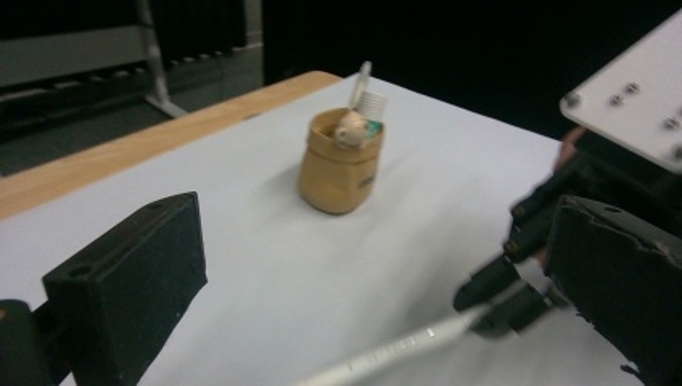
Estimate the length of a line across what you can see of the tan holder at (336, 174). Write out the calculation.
Physical span ~ 6.7 cm
Opposite edges: (305, 153), (374, 168)
Apparent span = sqrt((374 - 305)**2 + (168 - 153)**2) = 71 px
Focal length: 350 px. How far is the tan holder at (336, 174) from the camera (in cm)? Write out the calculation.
Depth = focal length * physical span / apparent span = 350 * 6.7 / 71 = 33.0 cm
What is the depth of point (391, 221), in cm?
34.7
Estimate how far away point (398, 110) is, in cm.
55.9
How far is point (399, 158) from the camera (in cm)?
44.2
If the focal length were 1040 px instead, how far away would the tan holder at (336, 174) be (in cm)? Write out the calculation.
Depth = focal length * physical span / apparent span = 1040 * 6.7 / 71 = 98.1 cm
